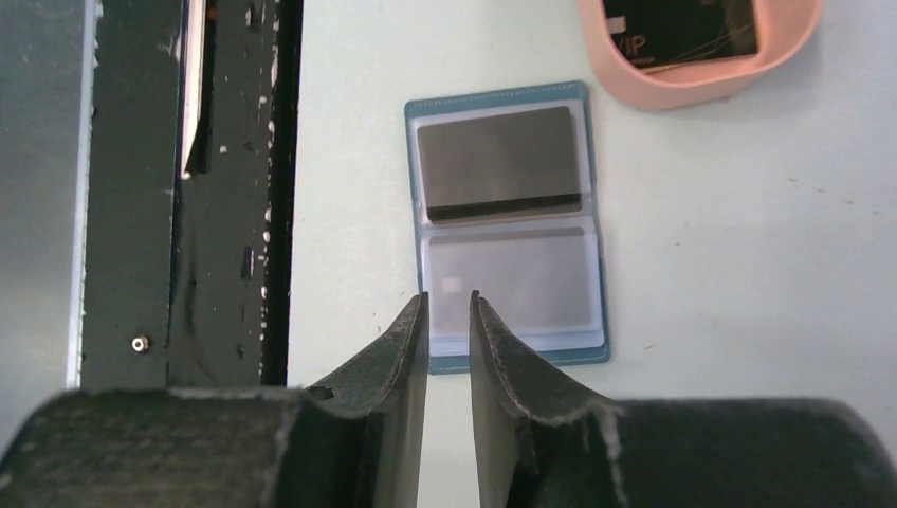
Operator: When adding a border on one side to centre the pink tray at pixel (730, 74), which side is left without a border, right or left?
Robot: left
Operator: Where would you grab the pink tray at pixel (730, 74), its left or right side, to pull it in toward the middle of the image?
Robot: left
